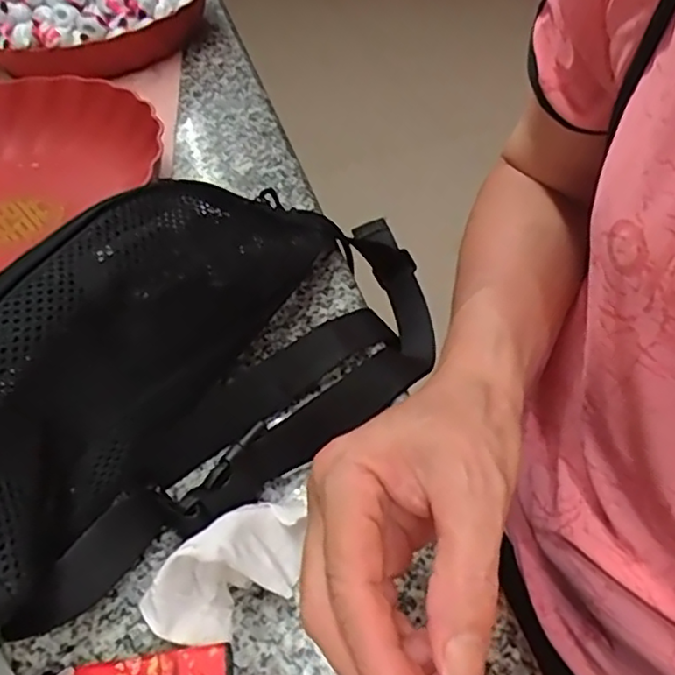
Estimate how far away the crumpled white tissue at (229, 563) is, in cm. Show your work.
Edge pixels: (141, 614), (305, 495)
Physical size ≈ 8.6 cm
Size in pixels = √((305 − 141)² + (614 − 495)²) = 203 px
Focal length ≈ 650 px
Depth = focal length × physical size ÷ size in pixels = 650 × 8.6 ÷ 203 = 27.5 cm
